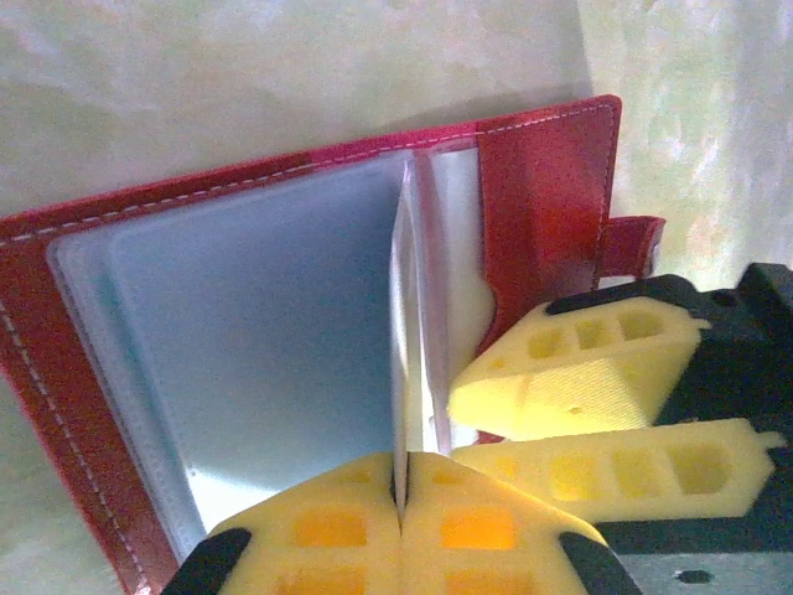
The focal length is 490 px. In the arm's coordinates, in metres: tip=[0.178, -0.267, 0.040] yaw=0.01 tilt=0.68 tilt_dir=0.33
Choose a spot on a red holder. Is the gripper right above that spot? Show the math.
Red holder: at (545, 161)
Where the gripper would land: (336, 396)
Gap right in the picture: about 0.066 m
Gap up in the picture: about 0.053 m
Picture right, in the arm's axes = (cos(yaw), sin(yaw)) = (cos(0.01), sin(0.01)) = (1.000, 0.010)
Picture up, in the arm's axes = (-sin(yaw), cos(yaw)) = (-0.010, 1.000)
Move = gap right * picture right + gap up * picture up = 0.066 * (1.000, 0.010) + 0.053 * (-0.010, 1.000) = (0.065, 0.054) m
Target = tip + move = (0.178, -0.267) + (0.065, 0.054) = (0.243, -0.213) m
Distance to move = sqrt(0.065^2 + 0.054^2) = 0.085 m
Lined up (within 0.02 m)? 0.085 >= 0.02, so no
